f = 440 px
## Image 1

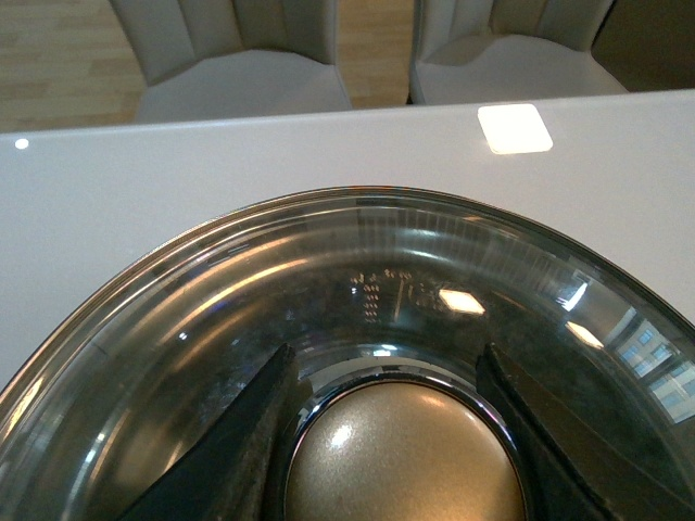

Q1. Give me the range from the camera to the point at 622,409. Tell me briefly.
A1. I'd say 157mm.

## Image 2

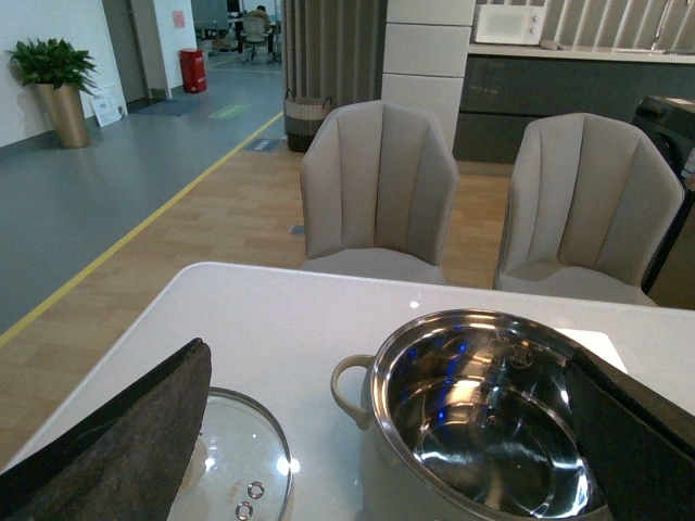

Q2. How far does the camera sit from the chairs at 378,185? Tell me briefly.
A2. The depth is 1418mm.

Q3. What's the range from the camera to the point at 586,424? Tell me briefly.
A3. 90mm or so.

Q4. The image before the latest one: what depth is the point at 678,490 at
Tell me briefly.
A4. Looks like 131mm.

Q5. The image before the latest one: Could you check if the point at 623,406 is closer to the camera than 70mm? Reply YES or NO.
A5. NO

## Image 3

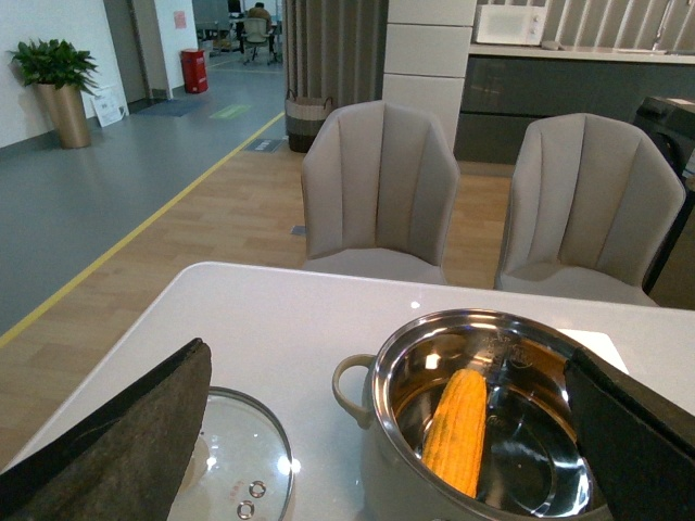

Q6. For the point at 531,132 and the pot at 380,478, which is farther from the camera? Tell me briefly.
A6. The point at 531,132, I'd say.

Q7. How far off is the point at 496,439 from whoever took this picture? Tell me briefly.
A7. Its depth is about 448mm.

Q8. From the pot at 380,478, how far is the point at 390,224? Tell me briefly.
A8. About 1160mm, straight-line.

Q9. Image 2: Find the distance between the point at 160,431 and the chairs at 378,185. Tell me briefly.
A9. Close to 1380mm.

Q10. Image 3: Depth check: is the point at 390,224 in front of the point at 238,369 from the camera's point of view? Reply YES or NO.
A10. NO

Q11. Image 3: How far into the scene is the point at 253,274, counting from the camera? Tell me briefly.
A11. That's 802mm.

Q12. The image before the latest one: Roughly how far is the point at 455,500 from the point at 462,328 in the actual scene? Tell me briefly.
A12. Around 196mm, point to point.

